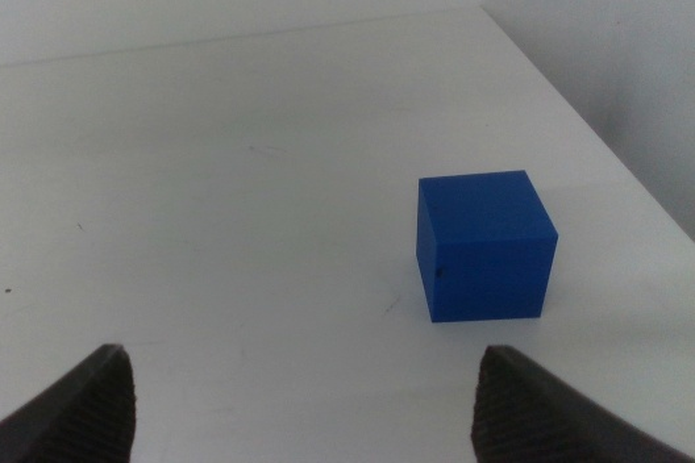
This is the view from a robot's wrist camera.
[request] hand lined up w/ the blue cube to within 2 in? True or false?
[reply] False
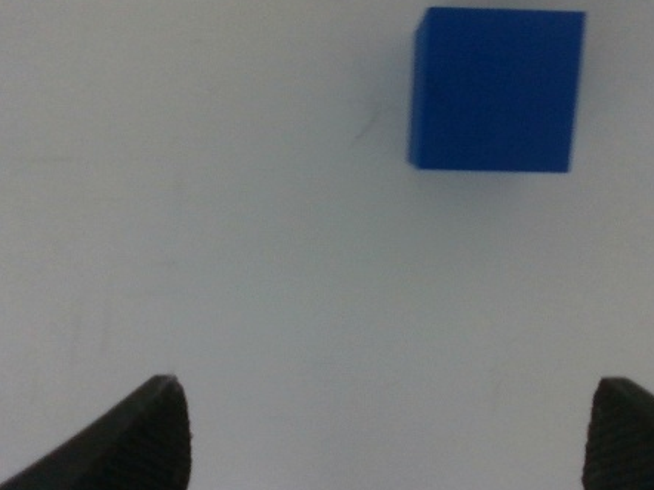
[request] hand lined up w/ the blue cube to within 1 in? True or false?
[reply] False
